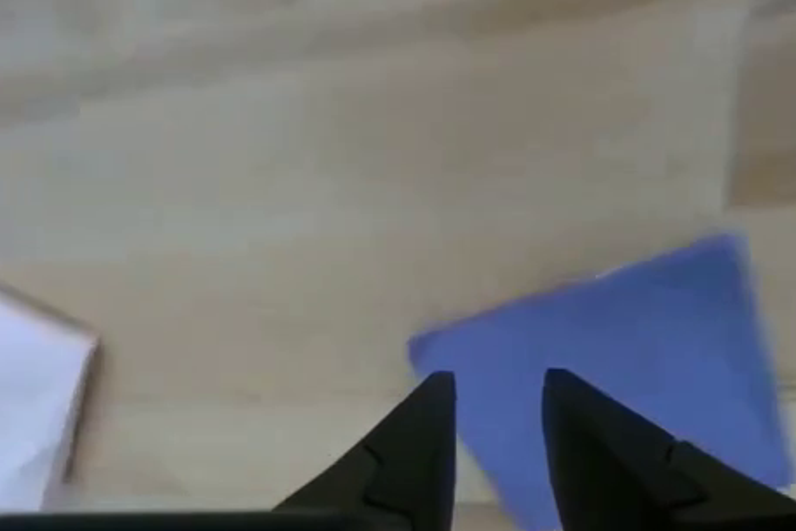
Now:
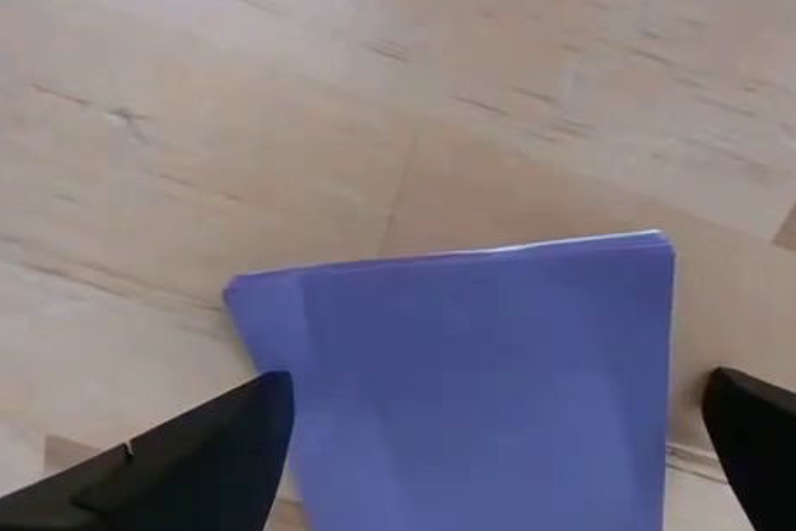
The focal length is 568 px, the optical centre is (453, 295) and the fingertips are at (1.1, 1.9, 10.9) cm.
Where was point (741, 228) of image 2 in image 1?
[697, 211]
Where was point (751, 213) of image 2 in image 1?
[695, 197]
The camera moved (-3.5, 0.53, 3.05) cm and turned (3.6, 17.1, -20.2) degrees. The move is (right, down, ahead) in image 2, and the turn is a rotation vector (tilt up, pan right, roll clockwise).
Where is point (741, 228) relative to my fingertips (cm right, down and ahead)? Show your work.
Same point in image 1: (697, 211)
Lens distortion: small
Without the rotation = (697, 211) rotated by (-3.6, -17.1, 20.2) degrees = (523, 306)
Parallax in x = 523 − 741 = -218 px
Pixels from centre = 523 − 453 = 70 px
Depth = (focal length × move right − pixels from centre × move ahead) / parallax = (568 × (-3.5) − 70 × 3.05) / (-218) = (-1988 − 213.5) / (-218) = -2201.5 / (-218) = 10.1 cm
Right of the camera = (x − centre x) × depth / focal length = (741 − 453) × 10.1 / 568 = 5.1 cm
Down from the camera = (y − centre y) × depth / focal length = (228 − 295) × 10.1 / 568 = -1.2 cm
From the fingertips = (right, down, depth) − fingertips = (5.1, -1.2, 10.1) − (1.1, 1.9, 10.9) = (4.0, -3.1, -0.8) cm
Would closing now pinch that exact spot? no
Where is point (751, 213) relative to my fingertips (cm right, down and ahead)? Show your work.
Same point in image 1: (695, 197)
Lens distortion: small
Without the rotation = (695, 197) rotated by (-3.6, -17.1, 20.2) degrees = (526, 293)
Parallax in x = 526 − 751 = -225 px
Pixels from centre = 526 − 453 = 73 px
Depth = (focal length × move right − pixels from centre × move ahead) / parallax = (568 × (-3.5) − 73 × 3.05) / (-225) = (-1988 − 222.65) / (-225) = -2210.65 / (-225) = 9.8 cm
Right of the camera = (x − centre x) × depth / focal length = (751 − 453) × 9.8 / 568 = 5.1 cm
Down from the camera = (y − centre y) × depth / focal length = (213 − 295) × 9.8 / 568 = -1.4 cm
From the fingertips = (right, down, depth) − fingertips = (5.1, -1.4, 9.8) − (1.1, 1.9, 10.9) = (4.0, -3.3, -1.1) cm
Would closing now pinch that exact spot? no
